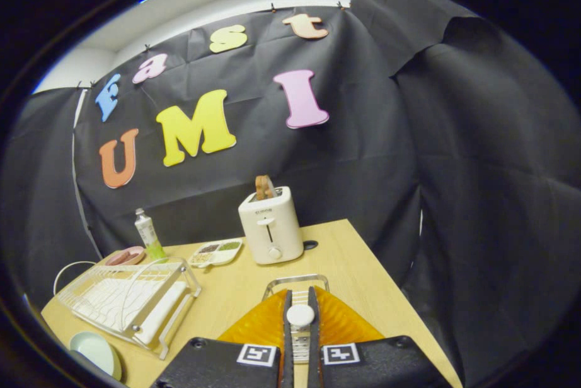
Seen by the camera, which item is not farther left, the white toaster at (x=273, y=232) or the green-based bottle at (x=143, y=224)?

the white toaster

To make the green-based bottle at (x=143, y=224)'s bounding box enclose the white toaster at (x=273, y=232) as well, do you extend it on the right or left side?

right

